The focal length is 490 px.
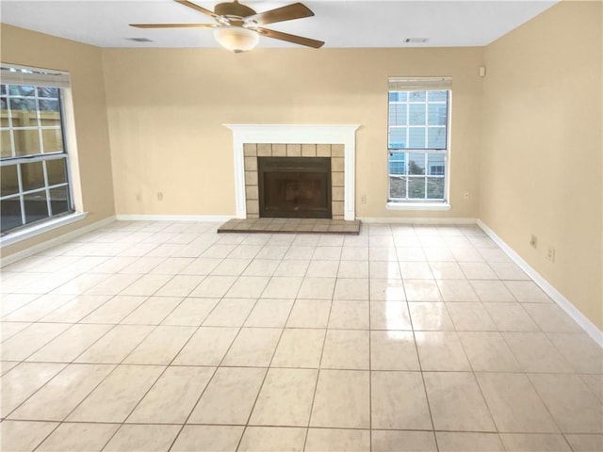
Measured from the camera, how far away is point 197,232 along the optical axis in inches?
229

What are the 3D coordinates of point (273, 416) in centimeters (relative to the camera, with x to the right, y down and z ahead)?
(-13, 87, 221)

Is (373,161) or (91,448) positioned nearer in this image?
(91,448)

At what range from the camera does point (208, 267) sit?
14.5 feet

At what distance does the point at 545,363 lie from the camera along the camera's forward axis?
2.64 meters

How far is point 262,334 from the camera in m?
3.04

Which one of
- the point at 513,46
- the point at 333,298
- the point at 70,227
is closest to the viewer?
the point at 333,298

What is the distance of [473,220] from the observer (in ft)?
19.8

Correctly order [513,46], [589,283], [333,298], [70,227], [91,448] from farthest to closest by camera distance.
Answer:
[70,227] → [513,46] → [333,298] → [589,283] → [91,448]

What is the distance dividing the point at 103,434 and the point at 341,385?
3.67 ft

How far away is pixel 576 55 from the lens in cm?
320

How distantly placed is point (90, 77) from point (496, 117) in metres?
4.65

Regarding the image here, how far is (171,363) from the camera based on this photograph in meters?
2.70

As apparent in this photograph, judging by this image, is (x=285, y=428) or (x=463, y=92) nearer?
(x=285, y=428)

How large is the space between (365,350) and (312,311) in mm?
669

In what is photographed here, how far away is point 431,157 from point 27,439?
5.17 m

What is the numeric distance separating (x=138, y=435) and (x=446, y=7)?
359 centimetres

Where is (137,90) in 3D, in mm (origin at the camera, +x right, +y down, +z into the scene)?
(-2063, -1696, 6090)

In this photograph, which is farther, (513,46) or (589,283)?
(513,46)

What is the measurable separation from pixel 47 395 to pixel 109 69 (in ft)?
15.5

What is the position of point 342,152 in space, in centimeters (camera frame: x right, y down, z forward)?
(51, -92, 604)

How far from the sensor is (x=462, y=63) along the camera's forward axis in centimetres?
566

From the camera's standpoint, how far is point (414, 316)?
3.28 metres
